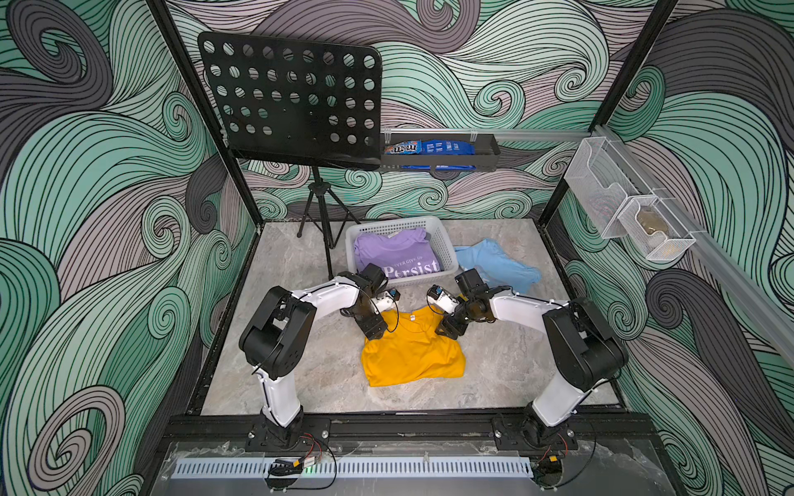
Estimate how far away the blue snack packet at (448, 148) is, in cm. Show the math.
Real size: about 16.9 cm
Endpoints: (421, 147), (474, 148)
Size in the image = sqrt((474 - 421)^2 + (148 - 147)^2) = 53 px
Focal length: about 300 px
Depth = focal length * real size / size in the image = 300 * 16.9 / 53 = 95.7 cm
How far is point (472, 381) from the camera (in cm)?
83.9
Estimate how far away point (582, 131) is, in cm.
97.7
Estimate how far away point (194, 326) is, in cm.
86.7
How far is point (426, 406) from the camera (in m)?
0.80
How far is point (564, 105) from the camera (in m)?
0.92
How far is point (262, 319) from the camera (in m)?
0.51
